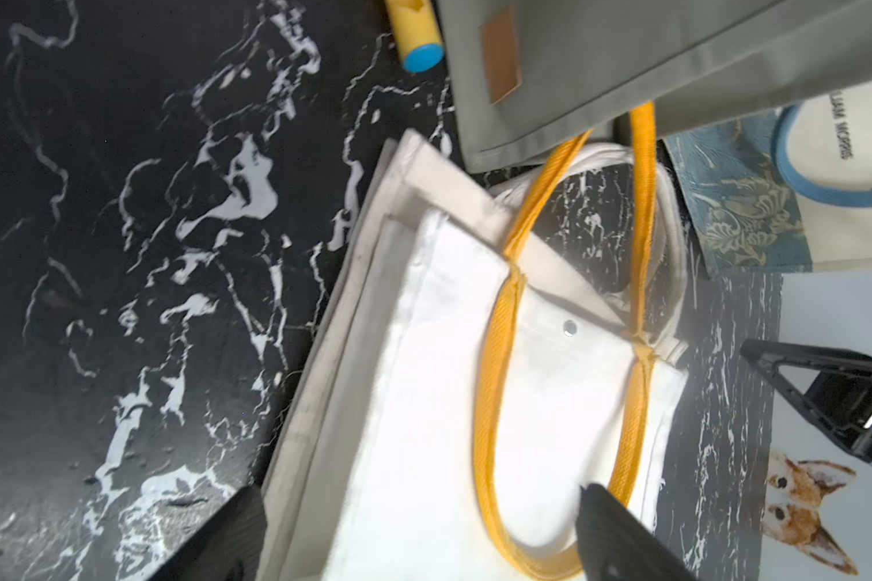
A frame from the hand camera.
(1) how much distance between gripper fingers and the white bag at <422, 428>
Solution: 123 mm
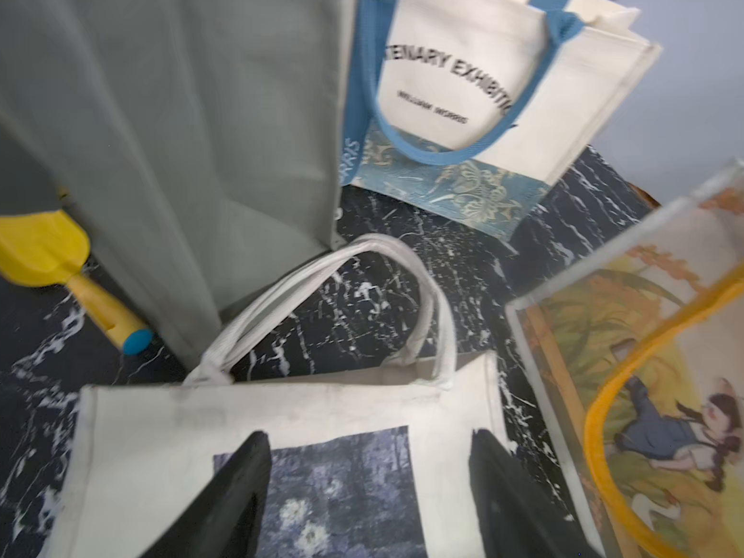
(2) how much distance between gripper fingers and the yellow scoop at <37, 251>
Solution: 386 mm
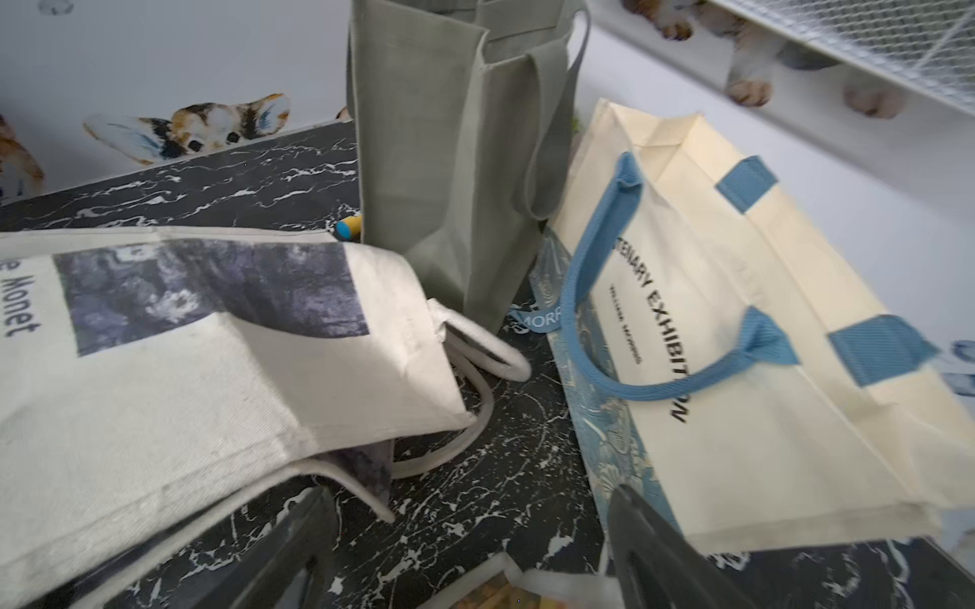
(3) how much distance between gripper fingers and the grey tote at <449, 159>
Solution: 289 mm
